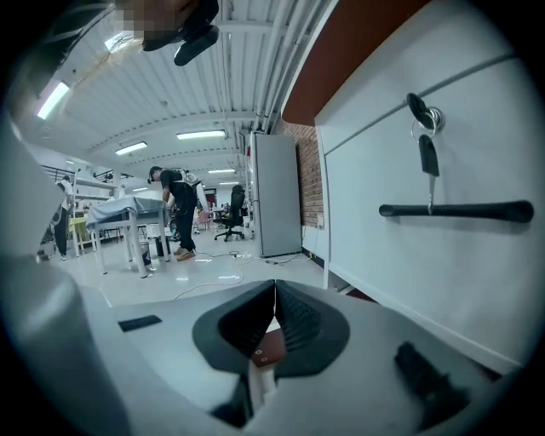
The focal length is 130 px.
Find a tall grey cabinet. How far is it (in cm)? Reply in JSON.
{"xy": [274, 192], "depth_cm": 146.8}
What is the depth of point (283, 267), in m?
1.220
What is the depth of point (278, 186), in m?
1.475
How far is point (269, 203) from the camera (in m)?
1.460
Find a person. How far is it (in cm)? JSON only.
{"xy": [180, 212], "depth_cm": 142.7}
